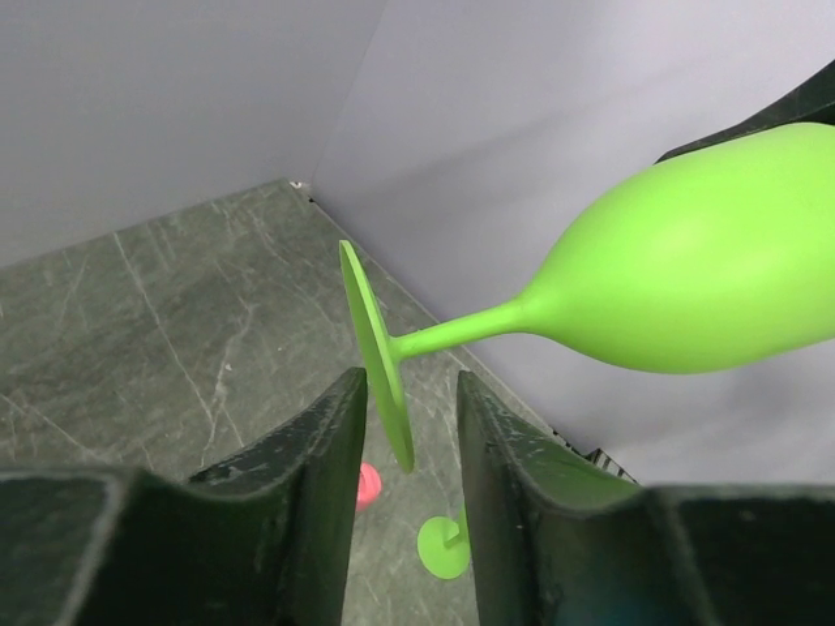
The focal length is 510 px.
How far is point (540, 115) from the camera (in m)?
0.688
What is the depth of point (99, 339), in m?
0.595
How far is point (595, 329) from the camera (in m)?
0.162
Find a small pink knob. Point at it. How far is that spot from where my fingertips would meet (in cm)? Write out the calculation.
Where the fingertips would meet: at (420, 381), depth ≈ 14.9 cm
Small pink knob: at (369, 489), depth ≈ 50.0 cm
Ahead = object depth − fingertip depth = 50.0 − 14.9 = 35.1 cm
Right of the fingertips ≈ -4.7 cm
Down from the fingertips ≈ 15.1 cm
Distance = √(ahead² + right² + down²) = √(35.1² + (-4.7)² + 15.1²) = 38.5 cm
